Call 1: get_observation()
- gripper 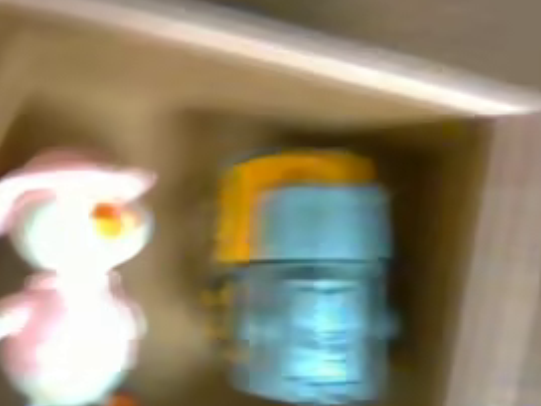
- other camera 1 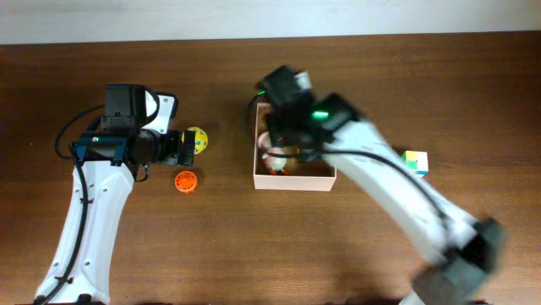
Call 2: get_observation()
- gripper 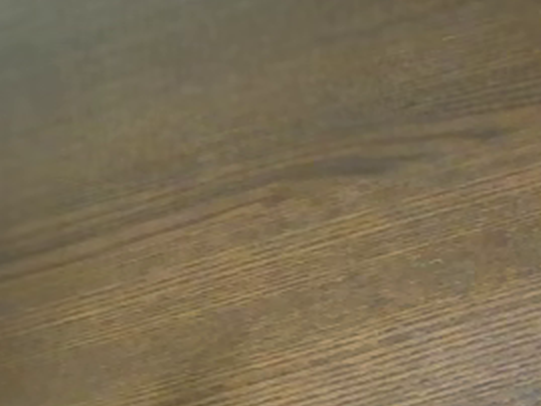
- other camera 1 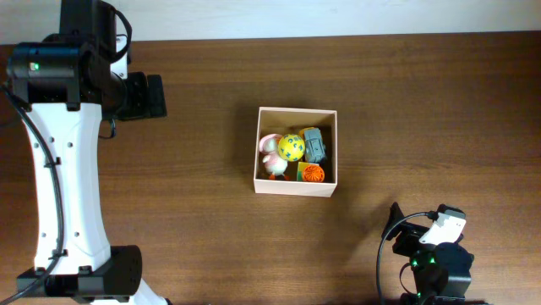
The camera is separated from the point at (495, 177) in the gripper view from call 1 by 0.231 meters.
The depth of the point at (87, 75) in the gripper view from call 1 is 0.282 meters.
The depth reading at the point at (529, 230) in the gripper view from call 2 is 0.258 meters.
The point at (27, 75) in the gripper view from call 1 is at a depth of 0.276 meters.
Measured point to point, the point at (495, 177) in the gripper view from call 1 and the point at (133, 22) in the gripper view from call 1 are 0.132 meters apart.
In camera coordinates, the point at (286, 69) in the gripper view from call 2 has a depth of 0.328 meters.
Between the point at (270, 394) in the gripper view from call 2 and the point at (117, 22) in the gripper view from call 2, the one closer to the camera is the point at (270, 394) in the gripper view from call 2.
